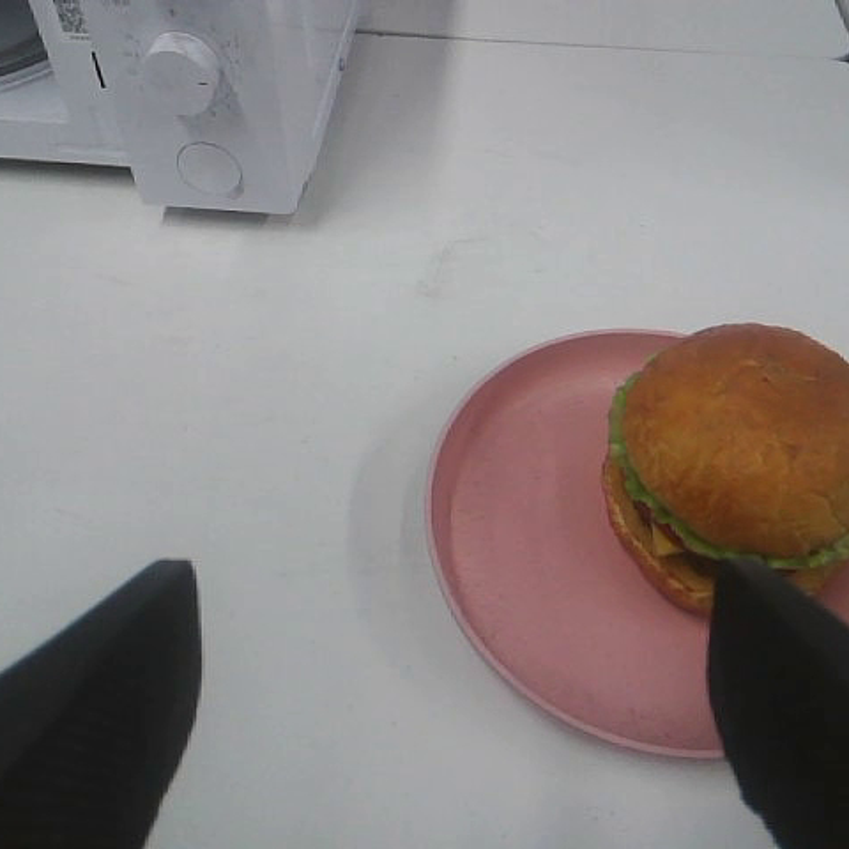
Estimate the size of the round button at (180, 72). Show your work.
True span ~ 3.9 cm
Opposite edges: (163, 108), (198, 38)
Apparent span = sqrt((198 - 163)**2 + (108 - 38)**2) = 78 px
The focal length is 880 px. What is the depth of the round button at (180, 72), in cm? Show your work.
Depth = focal length * true span / apparent span = 880 * 3.9 / 78 = 44.0 cm
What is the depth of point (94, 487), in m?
0.420
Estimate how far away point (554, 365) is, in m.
0.448
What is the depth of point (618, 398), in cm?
38.2
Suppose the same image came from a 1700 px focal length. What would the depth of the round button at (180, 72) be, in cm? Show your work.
Depth = focal length * true span / apparent span = 1700 * 3.9 / 78 = 85.0 cm
